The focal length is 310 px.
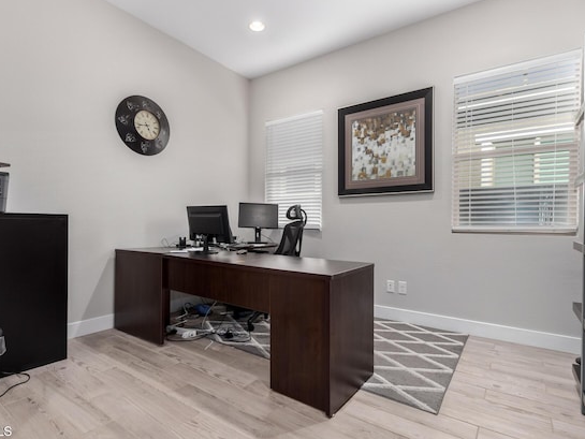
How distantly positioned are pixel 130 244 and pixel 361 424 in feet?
8.29

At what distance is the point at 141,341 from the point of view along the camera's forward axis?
2525 mm

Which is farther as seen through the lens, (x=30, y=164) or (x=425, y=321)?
(x=425, y=321)

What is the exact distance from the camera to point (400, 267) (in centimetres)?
320

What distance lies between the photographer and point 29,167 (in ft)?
7.55

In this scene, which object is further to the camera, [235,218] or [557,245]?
[235,218]

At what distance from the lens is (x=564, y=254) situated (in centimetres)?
251

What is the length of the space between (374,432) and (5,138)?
3.03m

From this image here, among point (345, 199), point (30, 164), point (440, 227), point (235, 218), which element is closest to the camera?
point (30, 164)

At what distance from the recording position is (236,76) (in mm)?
4197

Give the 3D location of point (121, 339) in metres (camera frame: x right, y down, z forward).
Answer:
(-1.45, 1.02, 2.56)

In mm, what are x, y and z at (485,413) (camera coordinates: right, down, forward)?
(1004, 1014, 1659)

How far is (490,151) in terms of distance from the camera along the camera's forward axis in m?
2.80

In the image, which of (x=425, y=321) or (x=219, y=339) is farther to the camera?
(x=425, y=321)

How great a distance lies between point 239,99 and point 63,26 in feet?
6.89

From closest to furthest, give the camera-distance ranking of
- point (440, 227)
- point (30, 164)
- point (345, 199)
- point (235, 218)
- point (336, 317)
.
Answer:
point (336, 317)
point (30, 164)
point (440, 227)
point (345, 199)
point (235, 218)

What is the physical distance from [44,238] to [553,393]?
10.9 feet

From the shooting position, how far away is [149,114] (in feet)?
10.2

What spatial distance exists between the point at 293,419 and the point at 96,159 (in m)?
2.62

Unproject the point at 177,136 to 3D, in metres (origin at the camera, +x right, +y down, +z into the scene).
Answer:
(-1.28, -0.92, 3.42)

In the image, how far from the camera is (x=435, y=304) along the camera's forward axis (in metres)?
3.02

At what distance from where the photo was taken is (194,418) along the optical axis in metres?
1.55

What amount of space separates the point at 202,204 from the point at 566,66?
357 cm
